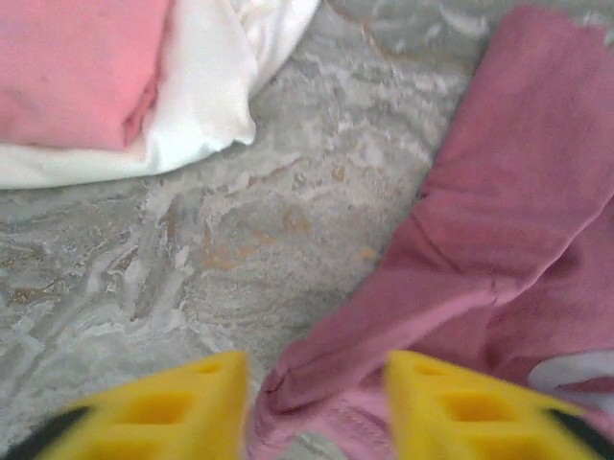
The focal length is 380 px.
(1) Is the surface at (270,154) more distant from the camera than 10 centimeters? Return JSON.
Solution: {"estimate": true}
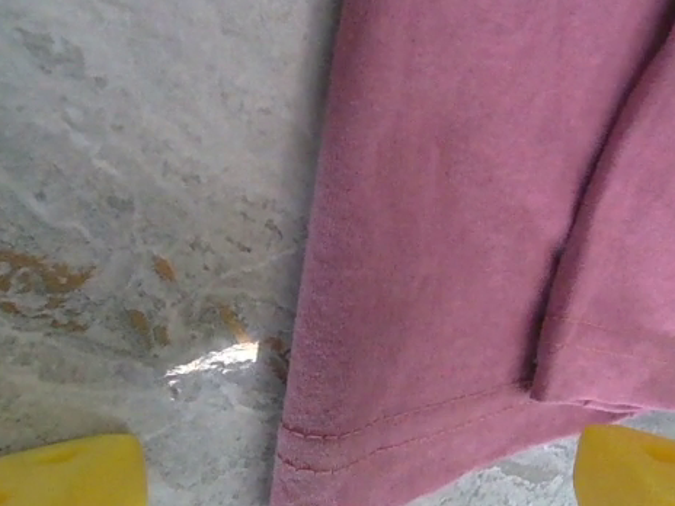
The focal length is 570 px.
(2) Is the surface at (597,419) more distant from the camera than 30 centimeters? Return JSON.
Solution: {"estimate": false}
